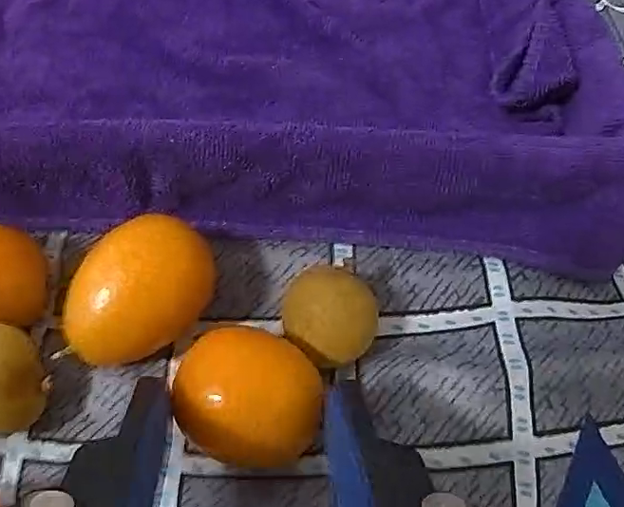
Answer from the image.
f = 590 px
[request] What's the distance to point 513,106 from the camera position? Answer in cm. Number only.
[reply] 18.3
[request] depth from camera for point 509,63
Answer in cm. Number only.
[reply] 18.7
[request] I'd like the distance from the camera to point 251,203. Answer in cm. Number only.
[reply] 15.2
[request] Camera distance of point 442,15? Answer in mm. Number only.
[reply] 221
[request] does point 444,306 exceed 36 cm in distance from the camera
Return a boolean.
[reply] false
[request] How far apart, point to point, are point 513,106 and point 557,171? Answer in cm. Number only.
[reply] 5.2
